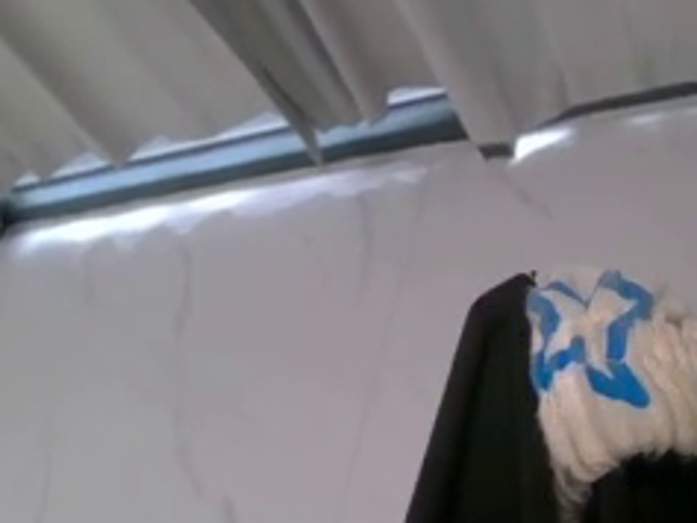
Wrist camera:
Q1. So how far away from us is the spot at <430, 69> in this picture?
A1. 186 centimeters

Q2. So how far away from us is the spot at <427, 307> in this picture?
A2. 173 centimeters

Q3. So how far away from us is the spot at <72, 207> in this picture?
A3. 249 centimeters

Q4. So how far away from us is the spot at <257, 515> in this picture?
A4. 163 centimeters

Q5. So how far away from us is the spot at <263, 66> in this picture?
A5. 192 centimeters

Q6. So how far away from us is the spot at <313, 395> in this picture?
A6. 174 centimeters

